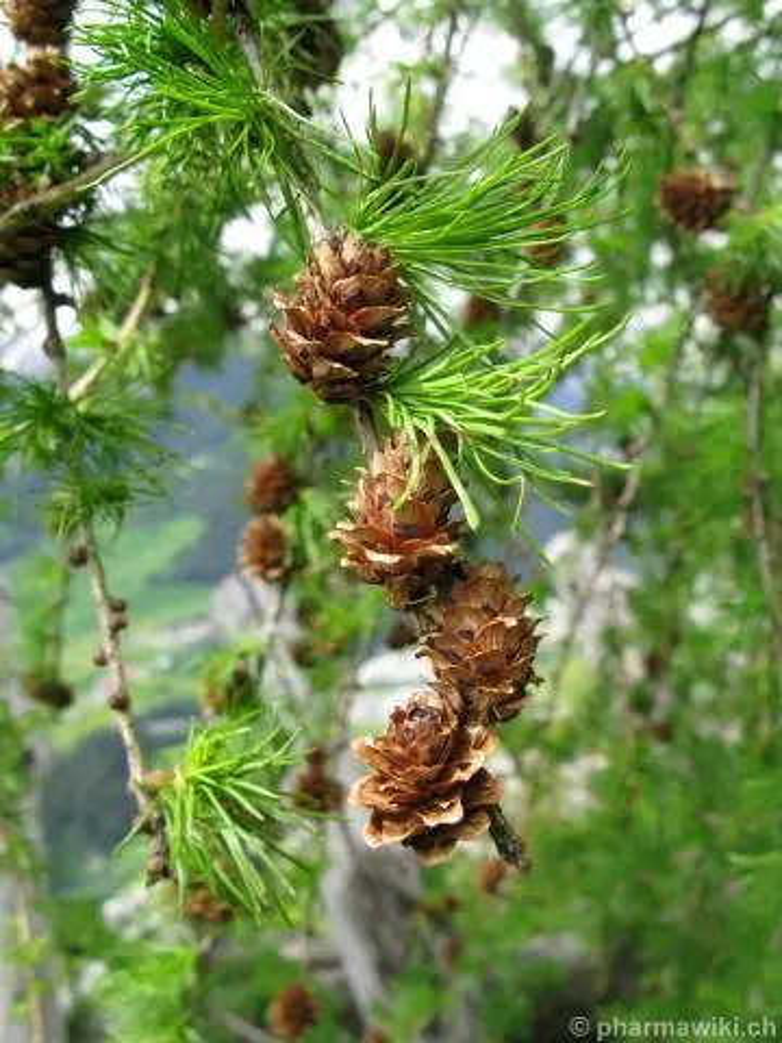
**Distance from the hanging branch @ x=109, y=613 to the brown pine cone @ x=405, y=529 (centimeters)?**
The distance is about 13.2 centimeters.

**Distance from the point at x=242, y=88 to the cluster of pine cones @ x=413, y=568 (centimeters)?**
The distance is about 10.6 centimeters.

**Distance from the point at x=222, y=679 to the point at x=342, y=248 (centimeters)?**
The distance is about 26.2 centimeters.

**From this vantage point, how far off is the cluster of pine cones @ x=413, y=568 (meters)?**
About 0.328 meters.

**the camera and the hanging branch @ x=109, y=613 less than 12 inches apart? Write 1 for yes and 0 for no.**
0

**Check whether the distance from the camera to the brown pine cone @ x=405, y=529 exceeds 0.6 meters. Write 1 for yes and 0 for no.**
0

